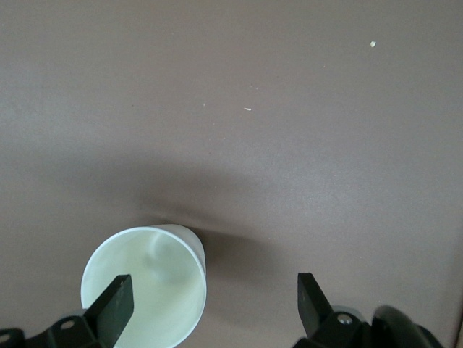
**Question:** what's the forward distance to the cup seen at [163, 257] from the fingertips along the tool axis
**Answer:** The forward distance from the fingertips along the gripper's pointing direction to the cup seen at [163, 257] is 8 cm.

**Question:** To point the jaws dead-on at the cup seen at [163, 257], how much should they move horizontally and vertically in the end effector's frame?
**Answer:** The alignment correction needed for the cup seen at [163, 257] in the gripper frame is 5 cm left and 2 cm down.

